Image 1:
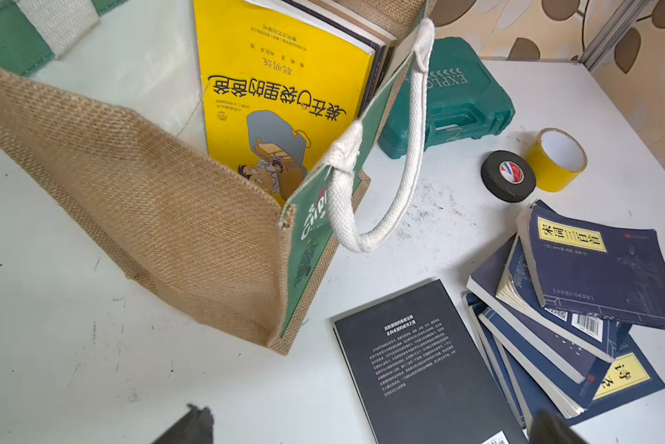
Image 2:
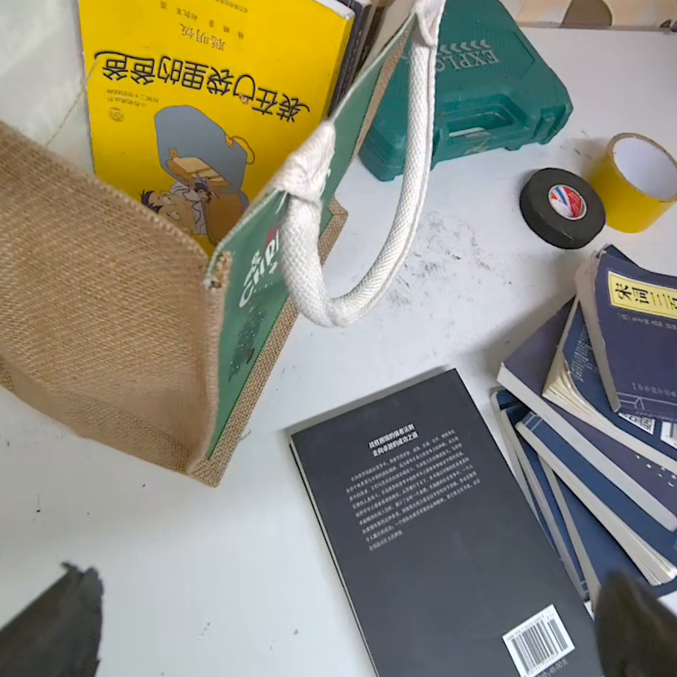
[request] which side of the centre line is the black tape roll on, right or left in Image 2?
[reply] right
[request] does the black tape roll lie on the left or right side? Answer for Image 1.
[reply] right
